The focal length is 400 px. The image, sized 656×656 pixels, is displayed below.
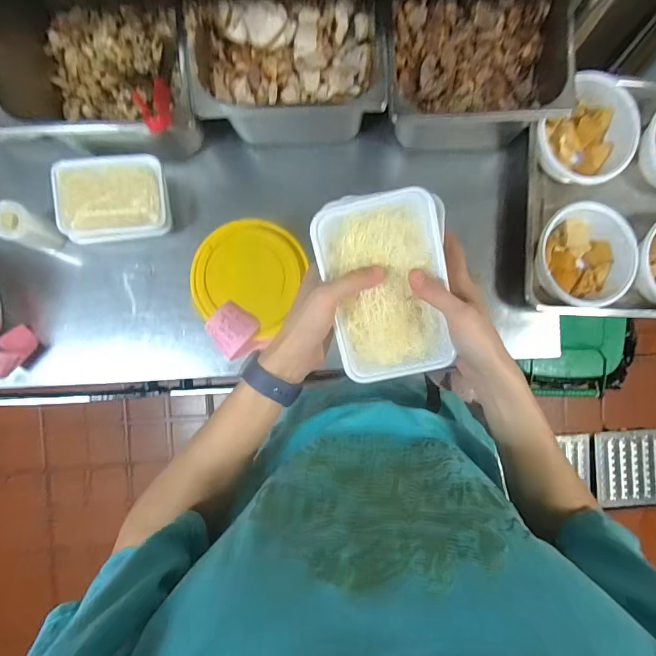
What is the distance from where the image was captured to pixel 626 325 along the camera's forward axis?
3.304ft

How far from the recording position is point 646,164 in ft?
2.245

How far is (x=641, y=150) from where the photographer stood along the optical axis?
0.685 metres

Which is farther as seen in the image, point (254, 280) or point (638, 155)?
point (638, 155)

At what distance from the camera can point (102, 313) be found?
28.67 inches

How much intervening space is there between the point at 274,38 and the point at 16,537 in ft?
6.664

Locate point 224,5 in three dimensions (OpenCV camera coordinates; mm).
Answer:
(-142, -452, 631)

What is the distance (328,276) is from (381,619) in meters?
0.276

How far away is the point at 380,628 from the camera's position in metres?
0.194

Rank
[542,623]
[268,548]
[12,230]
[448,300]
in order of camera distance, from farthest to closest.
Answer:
1. [12,230]
2. [448,300]
3. [268,548]
4. [542,623]

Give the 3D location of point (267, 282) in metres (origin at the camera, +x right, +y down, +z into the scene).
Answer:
(-0.082, -0.060, 0.585)

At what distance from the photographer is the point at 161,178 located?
2.230 feet

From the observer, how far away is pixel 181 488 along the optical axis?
14.36 inches

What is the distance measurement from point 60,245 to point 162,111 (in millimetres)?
337

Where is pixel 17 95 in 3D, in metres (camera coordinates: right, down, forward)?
(-0.436, -0.324, 0.645)

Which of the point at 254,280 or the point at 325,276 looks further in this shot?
the point at 254,280

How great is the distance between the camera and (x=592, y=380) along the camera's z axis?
40.58 inches

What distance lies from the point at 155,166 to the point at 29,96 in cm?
18.9

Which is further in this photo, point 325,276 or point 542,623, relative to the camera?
point 325,276

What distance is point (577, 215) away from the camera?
0.693 metres

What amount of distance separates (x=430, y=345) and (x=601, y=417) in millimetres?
1466

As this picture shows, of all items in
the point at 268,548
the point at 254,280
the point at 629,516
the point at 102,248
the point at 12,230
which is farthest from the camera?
the point at 629,516

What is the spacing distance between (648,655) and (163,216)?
0.752 metres
